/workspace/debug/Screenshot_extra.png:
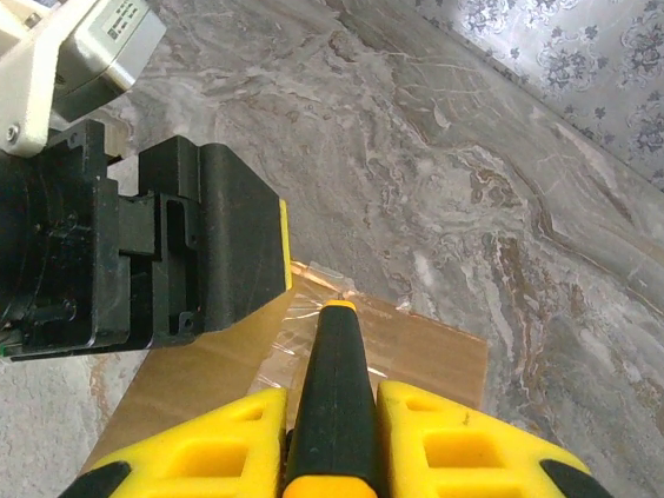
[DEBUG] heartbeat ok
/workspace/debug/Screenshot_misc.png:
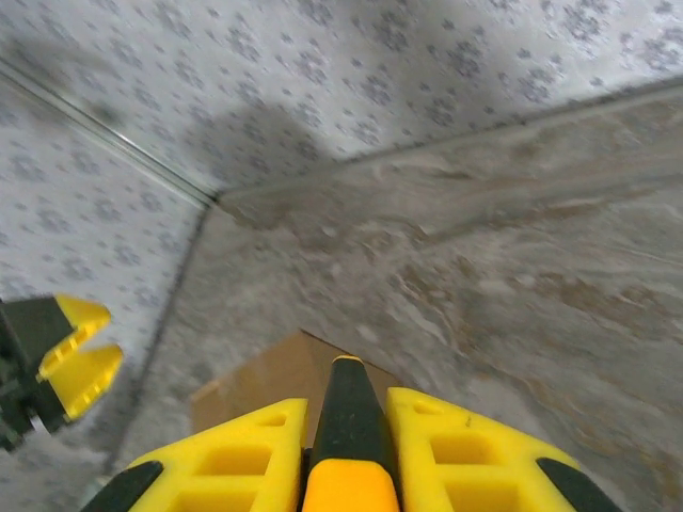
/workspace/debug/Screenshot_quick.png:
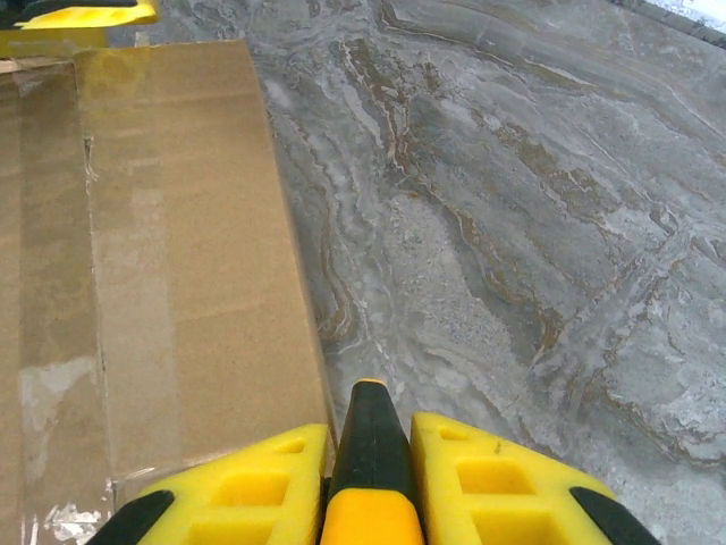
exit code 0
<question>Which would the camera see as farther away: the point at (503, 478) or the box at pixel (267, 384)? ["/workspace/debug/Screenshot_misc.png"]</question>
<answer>box at pixel (267, 384)</answer>
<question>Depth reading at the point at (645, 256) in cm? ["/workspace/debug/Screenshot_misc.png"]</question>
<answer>36.2</answer>
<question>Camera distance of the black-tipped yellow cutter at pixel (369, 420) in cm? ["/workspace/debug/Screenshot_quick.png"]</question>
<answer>8.8</answer>
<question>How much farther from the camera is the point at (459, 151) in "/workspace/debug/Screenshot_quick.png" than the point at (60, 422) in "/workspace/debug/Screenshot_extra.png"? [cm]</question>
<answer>6.5</answer>
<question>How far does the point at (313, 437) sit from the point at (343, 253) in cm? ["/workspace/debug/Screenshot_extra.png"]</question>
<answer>32.4</answer>
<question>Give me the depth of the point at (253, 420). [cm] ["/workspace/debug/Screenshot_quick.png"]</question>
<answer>14.2</answer>
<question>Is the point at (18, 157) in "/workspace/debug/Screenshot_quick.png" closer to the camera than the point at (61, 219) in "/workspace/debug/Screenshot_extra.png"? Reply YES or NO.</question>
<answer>NO</answer>
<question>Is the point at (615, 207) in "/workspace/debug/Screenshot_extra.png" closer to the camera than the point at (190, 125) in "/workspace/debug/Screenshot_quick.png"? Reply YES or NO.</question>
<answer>NO</answer>
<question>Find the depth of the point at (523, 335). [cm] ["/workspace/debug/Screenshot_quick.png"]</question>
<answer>33.3</answer>
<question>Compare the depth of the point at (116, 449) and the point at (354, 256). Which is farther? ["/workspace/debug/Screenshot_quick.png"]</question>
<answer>point at (354, 256)</answer>
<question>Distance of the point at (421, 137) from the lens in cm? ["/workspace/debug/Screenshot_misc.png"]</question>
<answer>58.7</answer>
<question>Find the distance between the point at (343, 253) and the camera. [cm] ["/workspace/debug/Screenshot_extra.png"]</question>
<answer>39.5</answer>
